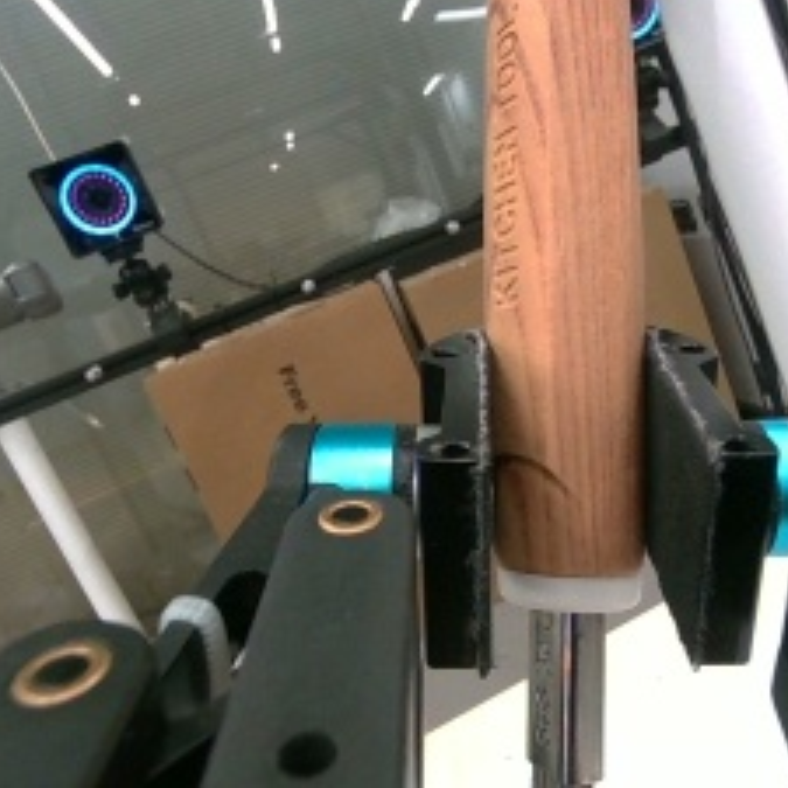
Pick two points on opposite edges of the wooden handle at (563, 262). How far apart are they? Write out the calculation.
Actual span ≈ 2.0 cm
Edge pixels: (488, 262), (642, 262)
Apparent span = 642 − 488 = 154 px
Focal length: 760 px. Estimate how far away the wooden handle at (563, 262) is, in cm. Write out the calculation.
Distance = focal length × actual span ÷ apparent span = 760 × 2.0 ÷ 154 = 9.9 cm
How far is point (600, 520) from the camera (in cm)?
9.3
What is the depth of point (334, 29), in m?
2.791
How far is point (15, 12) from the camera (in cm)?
255.3
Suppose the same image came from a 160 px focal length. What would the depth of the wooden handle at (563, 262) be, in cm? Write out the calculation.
Distance = focal length × actual span ÷ apparent span = 160 × 2.0 ÷ 154 = 2.1 cm
